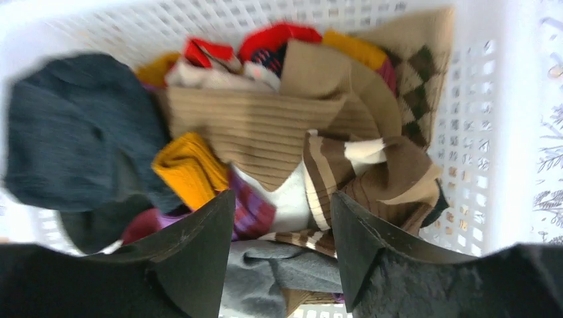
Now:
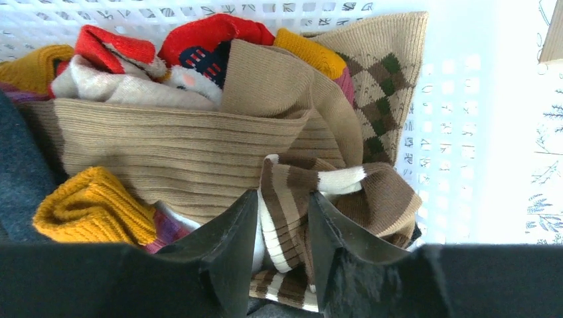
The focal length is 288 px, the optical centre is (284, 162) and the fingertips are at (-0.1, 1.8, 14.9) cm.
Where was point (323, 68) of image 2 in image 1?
[364, 60]
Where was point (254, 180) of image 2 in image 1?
[300, 149]
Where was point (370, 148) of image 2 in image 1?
[409, 132]
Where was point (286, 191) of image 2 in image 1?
[322, 158]
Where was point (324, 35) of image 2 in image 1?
[366, 33]
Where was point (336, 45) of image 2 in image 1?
[378, 41]
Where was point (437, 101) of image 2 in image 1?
[462, 84]
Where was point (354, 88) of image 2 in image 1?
[396, 77]
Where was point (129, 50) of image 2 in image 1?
[216, 52]
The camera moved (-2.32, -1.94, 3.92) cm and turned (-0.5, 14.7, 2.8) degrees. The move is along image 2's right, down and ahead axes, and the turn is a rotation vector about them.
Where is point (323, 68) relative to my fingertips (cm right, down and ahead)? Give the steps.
In image 1: (364, 60)
Lens distortion: small
With the camera's turn undone = (364, 60) rotated by (0.5, -14.7, -2.8) degrees = (283, 59)
Disparity in x = 283 - 323 = -40 px
Pixels from centre = 283 - 284 = -1 px
Depth = (focal length * move right - pixels from centre * move ahead) / disparity = (288 * (-2.32) - (-1) * 3.92) / (-40) = (-668.16 - (-3.92)) / (-40) = -664.24 / (-40) = 16.6 cm
Right of the camera = (x - centre x) * depth / focal length = (323 - 284) * 16.6 / 288 = 2.2 cm
Down from the camera = (y - centre y) * depth / focal length = (68 - 162) * 16.6 / 288 = -5.4 cm
From the fingertips = (right, down, depth) - fingertips = (2.2, -5.4, 16.6) - (-0.1, 1.8, 14.9) = (2.3, -7.2, 1.7) cm
If I closed now, would that point be between the fingertips? no
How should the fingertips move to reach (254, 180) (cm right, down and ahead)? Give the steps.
In image 1: (300, 149)
Lens distortion: small
With the camera's turn undone = (300, 149) rotated by (0.5, -14.7, -2.8) degrees = (225, 147)
Disparity in y = 147 - 180 = -33 px
Pixels from centre = 147 - 162 = -15 px
Depth = (focal length * move down - pixels from centre * move ahead) / disparity = (288 * (-1.94) - (-15) * 3.92) / (-33) = (-558.72 - (-58.8)) / (-33) = -499.92 / (-33) = 15.1 cm
Right of the camera = (x - centre x) * depth / focal length = (254 - 284) * 15.1 / 288 = -1.6 cm
Down from the camera = (y - centre y) * depth / focal length = (180 - 162) * 15.1 / 288 = 0.9 cm
From the fingertips = (right, down, depth) - fingertips = (-1.6, 0.9, 15.1) - (-0.1, 1.8, 14.9) = (-1.5, -0.9, 0.2) cm
If I closed now, would that point be between the fingertips? maybe
